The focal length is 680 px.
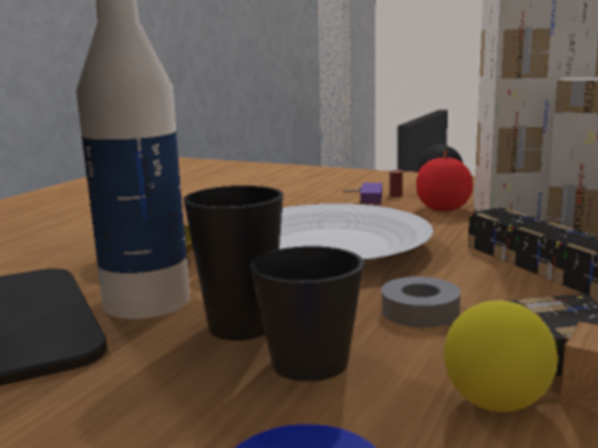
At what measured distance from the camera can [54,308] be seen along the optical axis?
1.871ft

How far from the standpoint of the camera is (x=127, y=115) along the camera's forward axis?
20.65 inches

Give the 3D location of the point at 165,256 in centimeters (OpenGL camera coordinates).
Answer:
(-11.0, -2.7, -56.5)

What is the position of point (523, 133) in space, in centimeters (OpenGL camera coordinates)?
(24.5, 9.8, -73.6)

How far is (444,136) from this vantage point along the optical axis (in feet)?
9.124

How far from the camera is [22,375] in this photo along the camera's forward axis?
466 mm

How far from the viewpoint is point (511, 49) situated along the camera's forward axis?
711 mm

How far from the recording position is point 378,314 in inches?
22.06

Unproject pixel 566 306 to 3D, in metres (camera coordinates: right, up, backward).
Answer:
(0.197, -0.061, -0.493)

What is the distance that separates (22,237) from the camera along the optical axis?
0.817 meters

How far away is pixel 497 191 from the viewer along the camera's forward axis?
75.2 cm

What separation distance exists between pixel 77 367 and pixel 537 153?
0.525 meters

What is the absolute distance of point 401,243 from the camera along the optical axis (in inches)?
28.12

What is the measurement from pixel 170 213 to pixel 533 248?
0.338 metres
